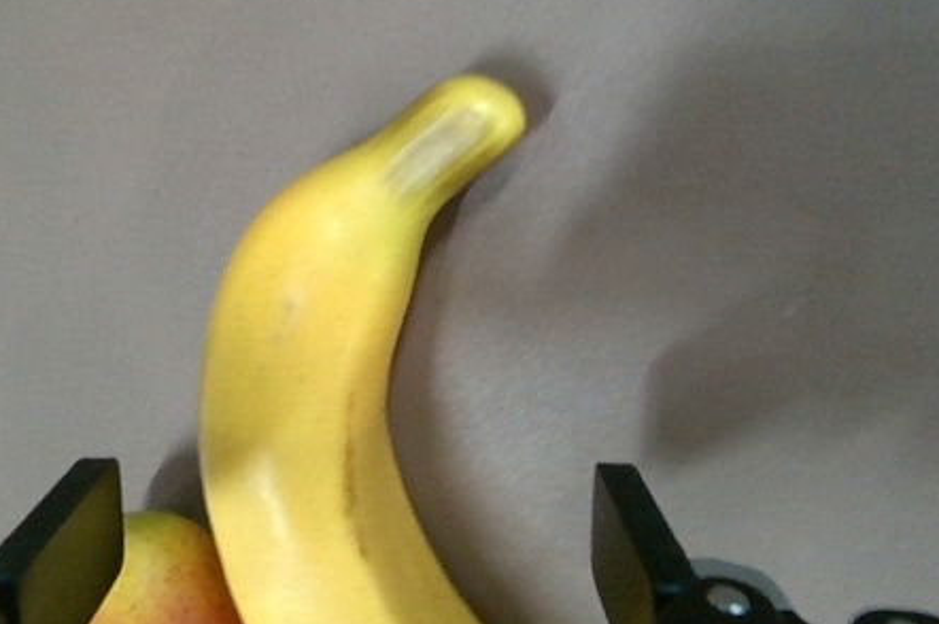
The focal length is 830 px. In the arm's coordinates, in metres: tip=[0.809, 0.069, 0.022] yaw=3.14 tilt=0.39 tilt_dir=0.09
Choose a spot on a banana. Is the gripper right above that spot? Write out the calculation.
Banana: at (328, 380)
Spot straight below the gripper: (356, 509)
Gap right in the image ≈ -0.001 m
Gap up in the image ≈ 0.029 m
Image right, in the arm's axes = (cos(yaw), sin(yaw)) = (cos(3.14), sin(3.14)) = (-1.000, 0.002)
Image up, in the arm's axes = (-sin(yaw), cos(yaw)) = (-0.002, -1.000)
Move = gap right * image right + gap up * image up = -0.001 * (-1.000, 0.002) + 0.029 * (-0.002, -1.000) = (0.001, -0.029) m
Goal = tip + move = (0.809, 0.069) + (0.001, -0.029) = (0.810, 0.040) m
Distance to move = sqrt(0.001^2 + (-0.029)^2) = 0.029 m
Lined up (within 0.02 m)? 0.029 >= 0.02, so no
